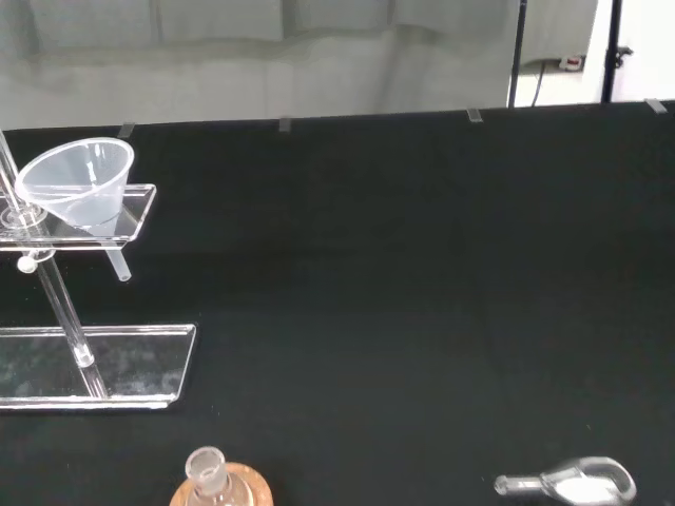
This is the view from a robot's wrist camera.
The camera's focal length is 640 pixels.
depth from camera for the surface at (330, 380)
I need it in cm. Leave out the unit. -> 61.8
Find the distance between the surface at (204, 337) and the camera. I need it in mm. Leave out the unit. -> 666
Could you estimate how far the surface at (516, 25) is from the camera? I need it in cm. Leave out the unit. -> 137.8
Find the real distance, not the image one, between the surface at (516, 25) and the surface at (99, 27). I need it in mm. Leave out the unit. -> 854
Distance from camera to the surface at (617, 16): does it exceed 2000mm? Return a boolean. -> false
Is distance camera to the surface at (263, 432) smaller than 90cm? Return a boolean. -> true
